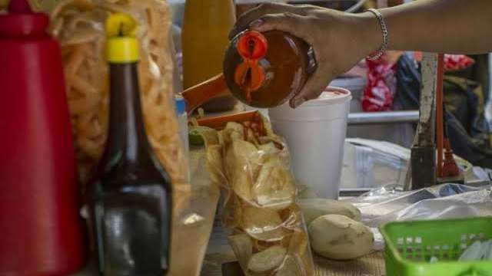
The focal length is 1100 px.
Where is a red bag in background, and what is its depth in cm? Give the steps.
Position in the image: (380, 85)
Edge pixels: (375, 110), (385, 54)
Size in the image = √((385 - 375)² + (110 - 54)²) = 57 px
Physical size ≈ 13.7 cm
Distance = focal length · physical size / size in the image = 1100 · 13.7 / 57 = 264.4 cm
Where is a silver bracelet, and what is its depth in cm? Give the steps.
Position in the image: (384, 35)
Edge pixels: (377, 10), (380, 57)
Size in the image = √((380 - 377)² + (57 - 10)²) = 47 px
Physical size ≈ 5.5 cm
Distance = focal length · physical size / size in the image = 1100 · 5.5 / 47 = 128.7 cm
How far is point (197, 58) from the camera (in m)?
1.507
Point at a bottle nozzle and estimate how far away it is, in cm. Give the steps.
Position in the image: (252, 45)
Edge pixels: (237, 41), (266, 49)
Size in the image = √((266 - 237)² + (49 - 41)²) = 30 px
Physical size ≈ 3.0 cm
Distance = focal length · physical size / size in the image = 1100 · 3.0 / 30 = 110.0 cm
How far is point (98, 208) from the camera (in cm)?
85.3
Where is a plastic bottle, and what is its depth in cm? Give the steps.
Position in the image: (267, 67)
Edge pixels: (224, 74), (314, 59)
Size in the image = √((314 - 224)² + (74 - 59)²) = 91 px
Physical size ≈ 9.7 cm
Distance = focal length · physical size / size in the image = 1100 · 9.7 / 91 = 117.3 cm
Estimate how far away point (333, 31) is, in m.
1.226
